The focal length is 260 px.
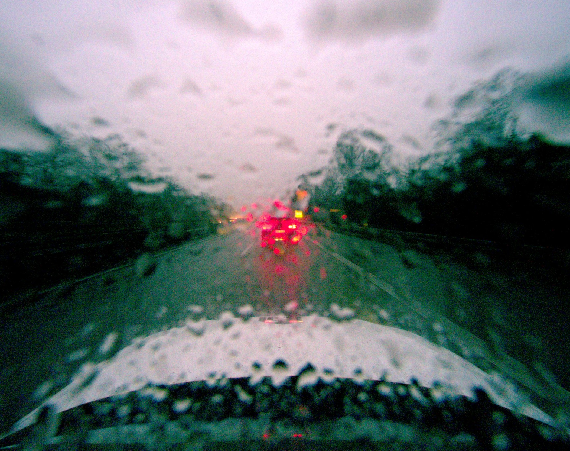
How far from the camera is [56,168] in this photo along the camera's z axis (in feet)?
23.0

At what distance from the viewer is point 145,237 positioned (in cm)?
1485

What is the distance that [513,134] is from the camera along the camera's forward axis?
693 centimetres

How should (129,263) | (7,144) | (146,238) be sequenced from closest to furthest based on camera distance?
1. (7,144)
2. (129,263)
3. (146,238)

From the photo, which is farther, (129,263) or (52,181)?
(129,263)

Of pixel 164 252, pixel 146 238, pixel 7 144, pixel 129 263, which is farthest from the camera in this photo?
pixel 146 238

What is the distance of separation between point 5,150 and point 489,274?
12.8 m

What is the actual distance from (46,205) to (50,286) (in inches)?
96.0

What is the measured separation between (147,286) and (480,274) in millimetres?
8220

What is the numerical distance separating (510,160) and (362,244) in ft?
43.2

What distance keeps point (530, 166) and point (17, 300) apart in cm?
1189

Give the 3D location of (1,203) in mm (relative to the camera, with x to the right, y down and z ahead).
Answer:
(-7193, -559, 6397)

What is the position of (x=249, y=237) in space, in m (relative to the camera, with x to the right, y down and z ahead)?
(-1.65, 0.51, 11.99)

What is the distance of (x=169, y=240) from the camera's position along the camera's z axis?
1490cm

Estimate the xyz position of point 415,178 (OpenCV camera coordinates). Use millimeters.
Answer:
(29575, -10639, 60398)

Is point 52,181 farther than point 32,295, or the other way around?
point 52,181

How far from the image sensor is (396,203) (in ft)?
87.8

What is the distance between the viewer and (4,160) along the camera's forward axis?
6.32 m

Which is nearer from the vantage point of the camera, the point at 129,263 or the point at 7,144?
the point at 7,144

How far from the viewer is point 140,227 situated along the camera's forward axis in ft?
46.7

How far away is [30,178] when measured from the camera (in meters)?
6.71

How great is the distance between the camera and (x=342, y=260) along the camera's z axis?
9.31 m

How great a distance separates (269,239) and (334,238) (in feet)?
78.7
